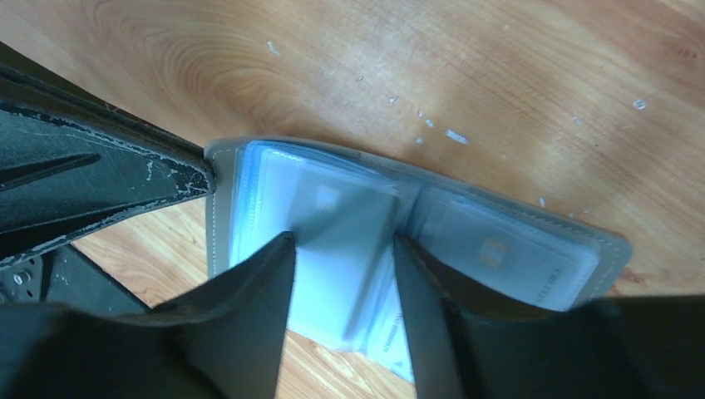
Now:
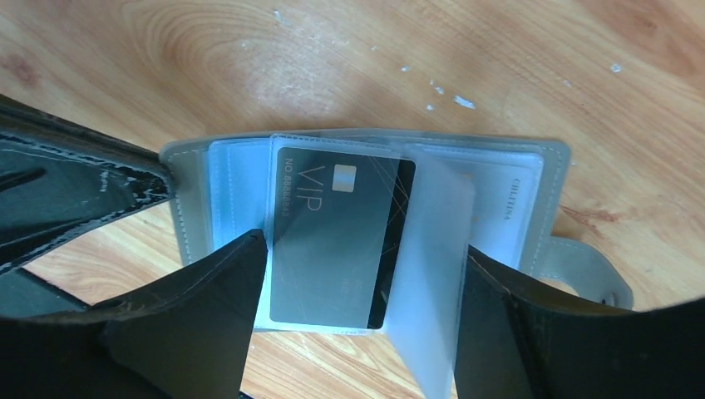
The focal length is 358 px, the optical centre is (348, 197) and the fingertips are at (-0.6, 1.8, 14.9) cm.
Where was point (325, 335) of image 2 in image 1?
[323, 353]
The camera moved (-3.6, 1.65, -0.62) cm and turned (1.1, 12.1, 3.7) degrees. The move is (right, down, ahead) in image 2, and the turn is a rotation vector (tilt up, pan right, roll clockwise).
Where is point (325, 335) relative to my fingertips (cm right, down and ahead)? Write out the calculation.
In image 1: (323, 353)
Lens distortion: small
Corrected for the turn = (323, 353) rotated by (-1.1, -12.1, -3.7) degrees = (255, 371)
Shift in x = 255 - 325 = -70 px
Pixels from centre = 255 - 348 = -93 px
Depth = (focal length * move right - pixels from centre * move ahead) / shift = (358 * (-3.6) - (-93) * (-0.62)) / (-70) = (-1288.8 - 57.66) / (-70) = -1346.46 / (-70) = 19.2 cm
Right of the camera = (x - centre x) * depth / focal length = (325 - 348) * 19.2 / 358 = -1.2 cm
Down from the camera = (y - centre y) * depth / focal length = (335 - 197) * 19.2 / 358 = 7.4 cm
Offset = (right, down, depth) - fingertips = (-1.2, 7.4, 19.2) - (-0.6, 1.8, 14.9) = (-0.6, 5.6, 4.3) cm
Is that point where the fingertips would close? no
